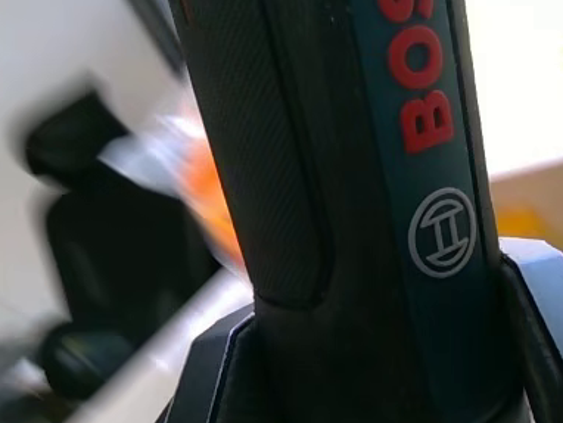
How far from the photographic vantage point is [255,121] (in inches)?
2.58

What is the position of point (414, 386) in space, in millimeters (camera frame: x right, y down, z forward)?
(17, 22, 70)

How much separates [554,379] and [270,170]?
3.9 centimetres

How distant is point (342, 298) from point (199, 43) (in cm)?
3.3

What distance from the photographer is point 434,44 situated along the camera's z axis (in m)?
0.062

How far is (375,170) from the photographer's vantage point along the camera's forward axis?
0.063 m

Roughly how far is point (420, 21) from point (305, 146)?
18mm

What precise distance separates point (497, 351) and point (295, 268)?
0.029 meters

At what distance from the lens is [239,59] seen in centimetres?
6.4

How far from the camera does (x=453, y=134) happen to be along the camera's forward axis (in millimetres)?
65

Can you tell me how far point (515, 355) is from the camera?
2.91 inches

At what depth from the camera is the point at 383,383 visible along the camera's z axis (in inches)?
2.79

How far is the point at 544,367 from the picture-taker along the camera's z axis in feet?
0.197

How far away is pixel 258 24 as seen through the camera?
0.061 meters

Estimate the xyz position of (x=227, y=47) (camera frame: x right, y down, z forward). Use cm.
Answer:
(-0.6, -1.7, 6.5)

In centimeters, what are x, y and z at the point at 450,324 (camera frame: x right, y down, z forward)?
(2.1, 1.4, 6.9)
